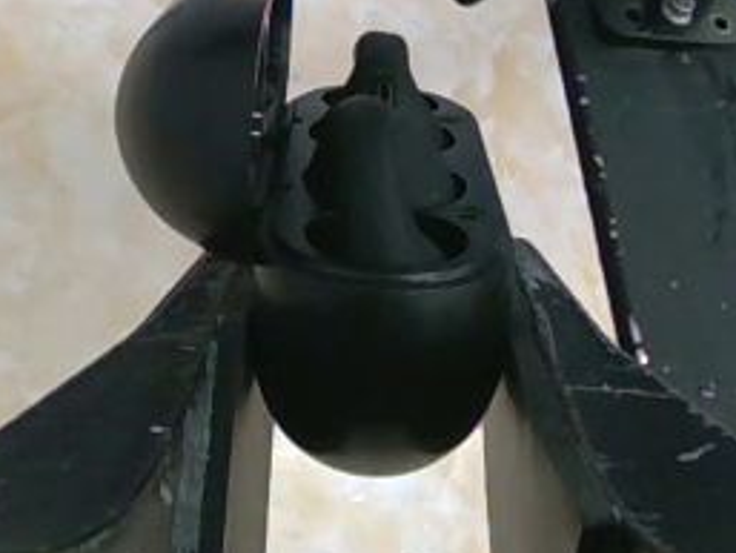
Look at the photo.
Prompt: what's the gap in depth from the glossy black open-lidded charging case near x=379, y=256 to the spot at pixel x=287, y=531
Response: around 26cm

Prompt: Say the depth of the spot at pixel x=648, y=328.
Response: around 43cm

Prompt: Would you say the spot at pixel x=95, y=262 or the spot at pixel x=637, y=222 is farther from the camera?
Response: the spot at pixel x=637, y=222

